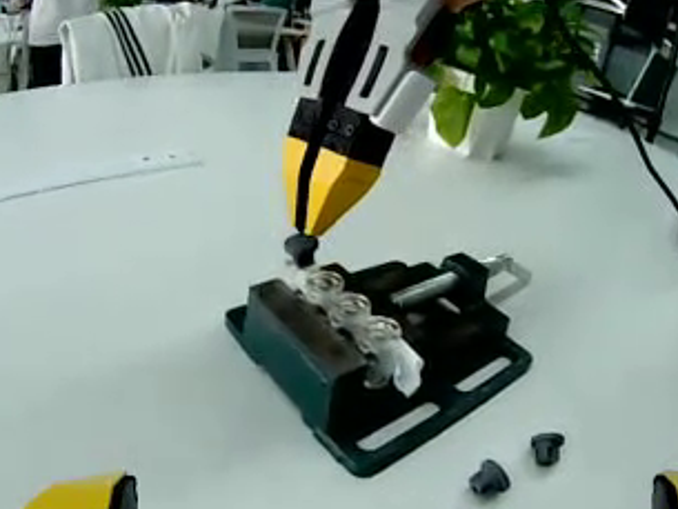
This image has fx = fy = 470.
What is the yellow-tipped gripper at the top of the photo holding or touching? It is holding a small black stopper above the clear vials in the vise.
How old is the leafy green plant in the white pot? The photo can't show the plant's age, so I can't tell.
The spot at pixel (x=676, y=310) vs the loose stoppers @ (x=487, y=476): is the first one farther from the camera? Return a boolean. True
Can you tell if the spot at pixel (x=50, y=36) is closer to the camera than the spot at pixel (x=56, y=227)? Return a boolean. False
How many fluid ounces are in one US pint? 16 fluid ounces
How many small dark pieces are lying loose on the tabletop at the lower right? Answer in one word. Two
